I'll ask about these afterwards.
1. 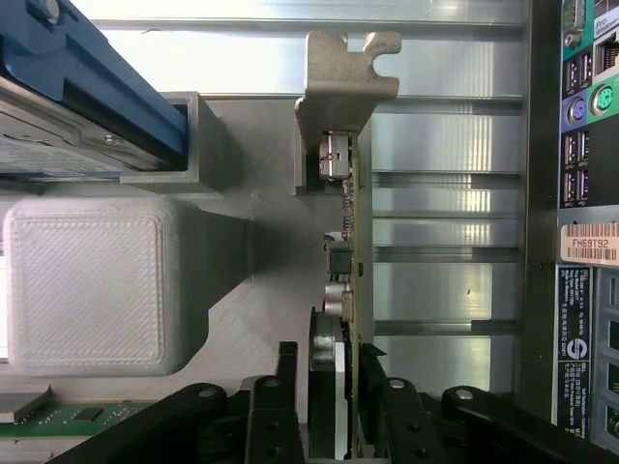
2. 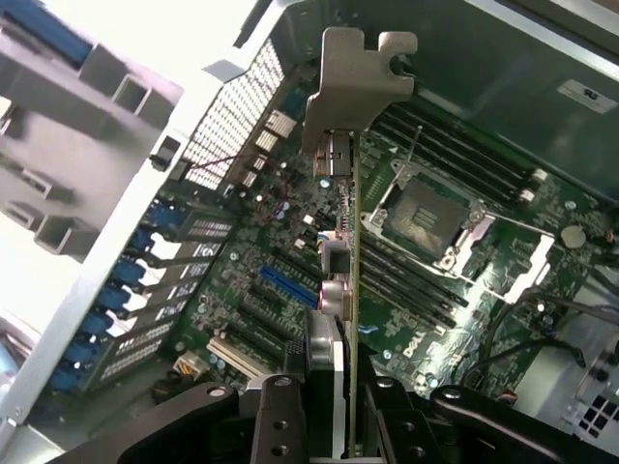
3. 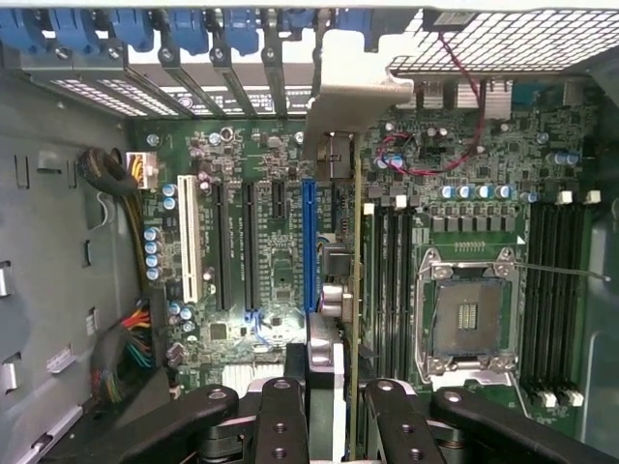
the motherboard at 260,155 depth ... 0.262 m.
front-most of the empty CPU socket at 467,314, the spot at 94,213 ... The spot at 94,213.
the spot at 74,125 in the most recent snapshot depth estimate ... 0.197 m.
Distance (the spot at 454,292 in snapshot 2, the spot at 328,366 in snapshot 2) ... 0.244 m.
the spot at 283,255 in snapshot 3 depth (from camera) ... 0.270 m.
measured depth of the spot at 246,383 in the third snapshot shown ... 0.276 m.
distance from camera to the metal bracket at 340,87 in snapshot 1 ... 0.077 m.
